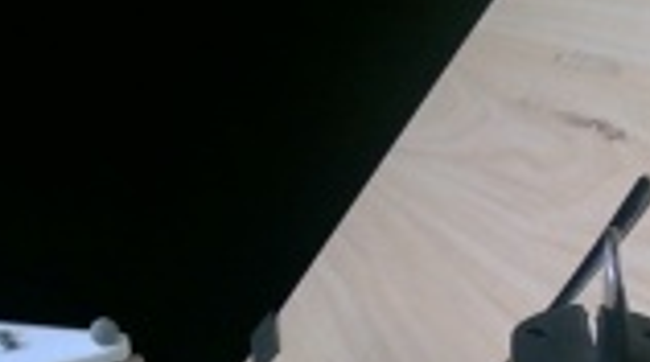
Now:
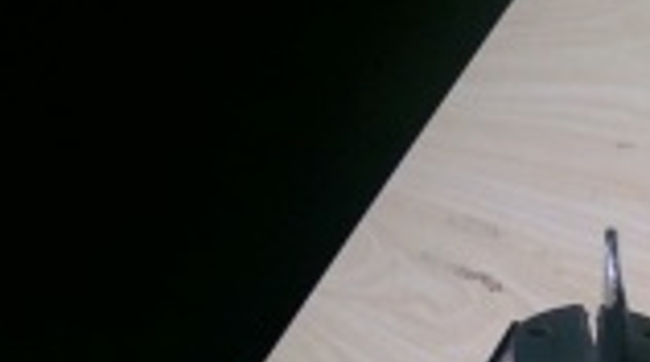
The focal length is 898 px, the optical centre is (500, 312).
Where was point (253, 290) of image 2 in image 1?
[330, 163]
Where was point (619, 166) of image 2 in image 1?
out of view
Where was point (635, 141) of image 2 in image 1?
out of view
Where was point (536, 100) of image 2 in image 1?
out of view
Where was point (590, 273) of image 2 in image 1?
out of view
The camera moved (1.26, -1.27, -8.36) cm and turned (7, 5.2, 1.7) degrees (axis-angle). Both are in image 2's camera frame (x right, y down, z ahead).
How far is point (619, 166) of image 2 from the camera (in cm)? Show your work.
Same point in image 1: out of view, so can't triangulate
Depth by eye ≈ 38.6 cm
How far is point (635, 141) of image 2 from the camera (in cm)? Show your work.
Same point in image 1: out of view, so can't triangulate
Depth by eye ≈ 38.6 cm
